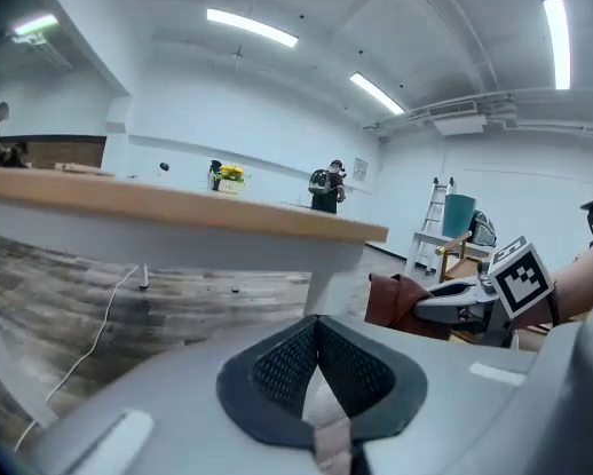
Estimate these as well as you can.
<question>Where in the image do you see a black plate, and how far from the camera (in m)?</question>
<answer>black plate not found</answer>
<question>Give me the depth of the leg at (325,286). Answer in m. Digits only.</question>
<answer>0.239</answer>
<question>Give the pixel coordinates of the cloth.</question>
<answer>(392,298)</answer>
